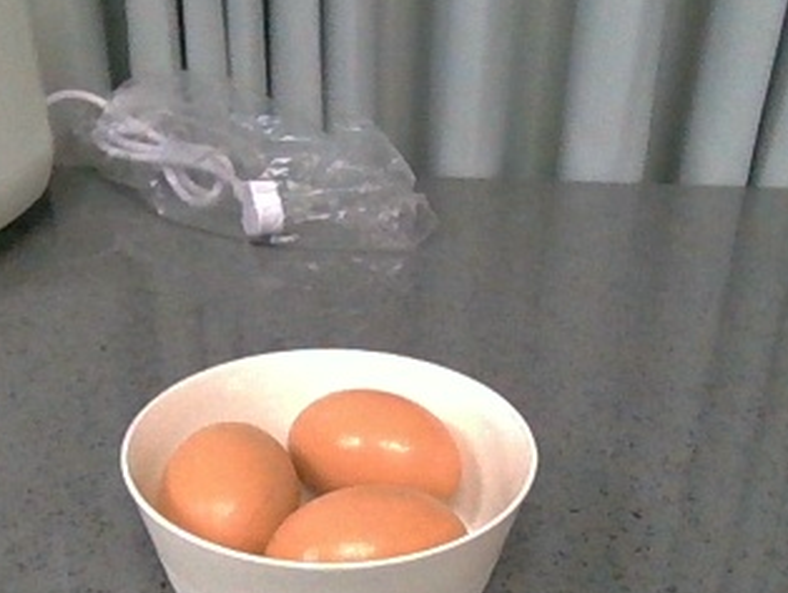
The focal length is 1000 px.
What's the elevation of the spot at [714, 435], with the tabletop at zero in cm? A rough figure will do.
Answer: 0 cm
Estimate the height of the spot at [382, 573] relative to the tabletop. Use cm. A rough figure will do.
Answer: 4 cm
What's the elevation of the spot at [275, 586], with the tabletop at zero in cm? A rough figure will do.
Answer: 4 cm
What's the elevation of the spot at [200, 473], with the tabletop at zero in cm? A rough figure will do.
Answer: 4 cm
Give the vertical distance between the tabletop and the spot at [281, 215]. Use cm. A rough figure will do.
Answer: 2 cm
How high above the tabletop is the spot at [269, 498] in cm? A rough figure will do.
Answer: 4 cm
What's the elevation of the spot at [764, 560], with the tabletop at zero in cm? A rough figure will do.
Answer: 0 cm
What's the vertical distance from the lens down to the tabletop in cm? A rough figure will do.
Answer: 19 cm
